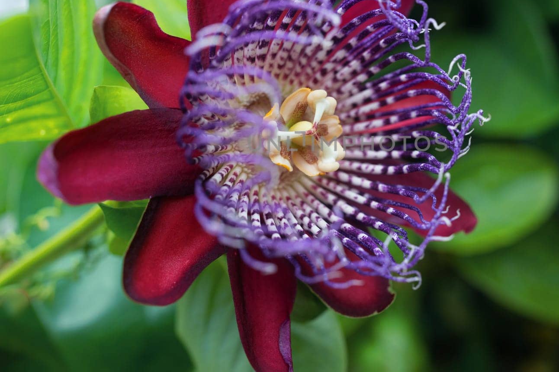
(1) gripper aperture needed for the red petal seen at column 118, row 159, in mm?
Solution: Roughly 17mm.
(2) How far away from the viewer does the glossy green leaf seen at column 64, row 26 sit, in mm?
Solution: Its depth is about 211mm.
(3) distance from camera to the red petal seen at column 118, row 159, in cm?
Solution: I'd estimate 20cm.
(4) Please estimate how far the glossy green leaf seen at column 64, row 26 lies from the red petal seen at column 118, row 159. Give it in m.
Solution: Around 0.04m, point to point.
